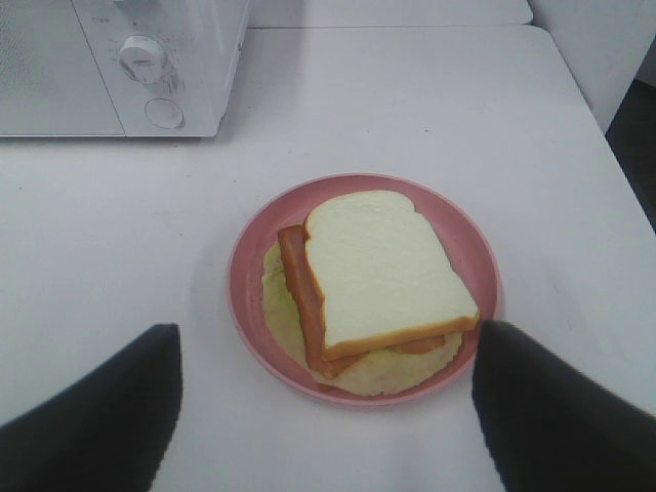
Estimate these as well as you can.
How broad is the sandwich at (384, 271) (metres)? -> 0.139
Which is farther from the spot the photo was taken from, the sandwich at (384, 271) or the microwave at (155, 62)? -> microwave
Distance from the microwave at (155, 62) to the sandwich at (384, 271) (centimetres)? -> 26.6
